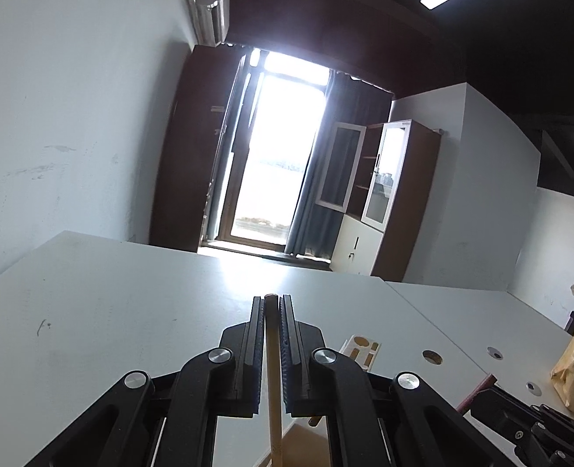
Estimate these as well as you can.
Input: Is the distance from the camera to point (240, 154) greater than the distance to point (86, 288)? Answer yes or no.
Output: yes
Input: Along the viewing direction, how far away is point (233, 112) in m? Roughly is fine. Just the number.
Output: 2.8
Input: So how far away from us is point (392, 216) in this picture in m? Roughly is fine. Just the number.
Output: 2.3
Input: What's the distance from my viewpoint to point (305, 157) in m? Roughly is fine. Just the number.
Output: 3.2
